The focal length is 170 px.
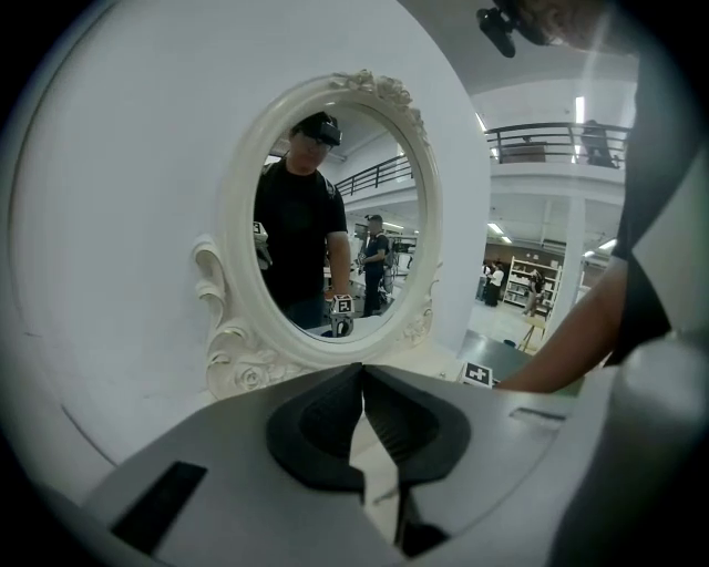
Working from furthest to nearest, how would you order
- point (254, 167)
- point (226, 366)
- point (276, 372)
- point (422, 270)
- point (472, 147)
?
point (472, 147) > point (422, 270) > point (276, 372) > point (226, 366) > point (254, 167)

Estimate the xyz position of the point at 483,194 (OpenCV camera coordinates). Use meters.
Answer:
(0.775, -0.544, 0.808)

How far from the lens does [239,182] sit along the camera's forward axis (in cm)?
18.3

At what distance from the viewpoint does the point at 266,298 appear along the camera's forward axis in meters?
0.245

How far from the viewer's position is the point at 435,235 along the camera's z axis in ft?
1.587

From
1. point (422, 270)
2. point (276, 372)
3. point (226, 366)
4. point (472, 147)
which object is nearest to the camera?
point (226, 366)

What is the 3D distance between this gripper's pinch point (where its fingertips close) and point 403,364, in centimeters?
45.6

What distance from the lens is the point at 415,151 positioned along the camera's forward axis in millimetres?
382

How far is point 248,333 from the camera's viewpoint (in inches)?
9.49

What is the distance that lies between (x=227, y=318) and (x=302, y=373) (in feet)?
0.646

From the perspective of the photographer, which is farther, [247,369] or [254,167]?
[247,369]

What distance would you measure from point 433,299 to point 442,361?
0.223 metres

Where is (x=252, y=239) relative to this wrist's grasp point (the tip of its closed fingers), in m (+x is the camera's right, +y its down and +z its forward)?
(-0.159, -0.116, 0.104)

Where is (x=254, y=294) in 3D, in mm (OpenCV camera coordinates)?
(-156, 17, 231)

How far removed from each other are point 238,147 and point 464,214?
81.6cm

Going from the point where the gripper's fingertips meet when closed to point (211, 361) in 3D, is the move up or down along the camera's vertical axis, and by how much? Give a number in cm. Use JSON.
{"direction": "down", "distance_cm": 8.0}

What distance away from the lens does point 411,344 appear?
562 mm

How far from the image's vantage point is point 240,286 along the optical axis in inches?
8.55

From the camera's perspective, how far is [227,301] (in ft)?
0.713

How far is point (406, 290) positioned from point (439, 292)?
0.593 ft

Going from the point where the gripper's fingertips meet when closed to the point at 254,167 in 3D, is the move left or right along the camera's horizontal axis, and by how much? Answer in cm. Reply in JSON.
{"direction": "left", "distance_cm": 15.4}

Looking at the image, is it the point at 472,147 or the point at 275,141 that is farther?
the point at 472,147

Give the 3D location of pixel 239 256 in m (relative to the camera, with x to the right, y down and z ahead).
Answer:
(-0.166, -0.038, 0.208)

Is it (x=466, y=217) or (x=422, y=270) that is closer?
(x=422, y=270)

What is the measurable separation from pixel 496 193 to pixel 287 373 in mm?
3586

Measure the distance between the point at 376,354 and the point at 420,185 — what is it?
0.519 meters

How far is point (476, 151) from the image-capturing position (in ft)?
2.207
